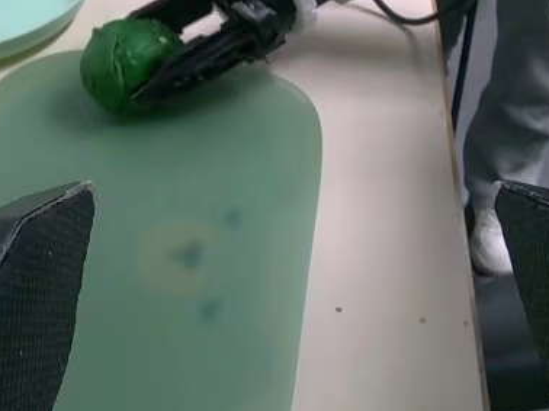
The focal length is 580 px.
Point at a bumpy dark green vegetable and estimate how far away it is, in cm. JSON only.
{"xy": [128, 48], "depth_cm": 31.5}
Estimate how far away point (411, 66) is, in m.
0.38
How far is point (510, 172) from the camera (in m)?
1.02
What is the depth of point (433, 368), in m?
0.23
